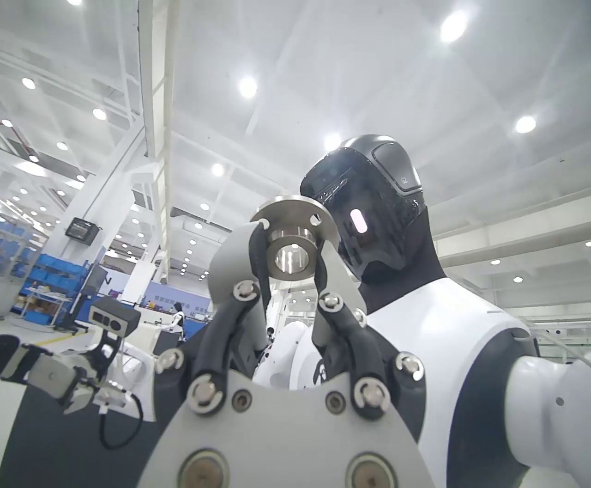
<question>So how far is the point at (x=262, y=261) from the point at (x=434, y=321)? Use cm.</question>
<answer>About 21.5cm.</answer>
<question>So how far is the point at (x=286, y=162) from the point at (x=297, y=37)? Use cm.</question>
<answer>About 248.4cm.</answer>
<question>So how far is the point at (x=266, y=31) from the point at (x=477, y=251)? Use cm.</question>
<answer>About 652.3cm.</answer>
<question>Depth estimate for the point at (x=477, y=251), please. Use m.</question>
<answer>About 5.277m.</answer>
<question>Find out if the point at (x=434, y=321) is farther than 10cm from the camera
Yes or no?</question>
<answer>Yes.</answer>
